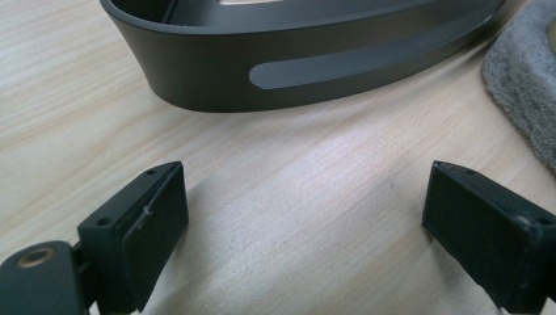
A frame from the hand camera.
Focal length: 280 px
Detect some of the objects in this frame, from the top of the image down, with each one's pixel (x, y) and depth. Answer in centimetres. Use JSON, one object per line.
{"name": "black plastic tray", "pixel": [202, 55], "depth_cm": 9.0}
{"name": "gray felt cloth", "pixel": [519, 68], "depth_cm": 11.1}

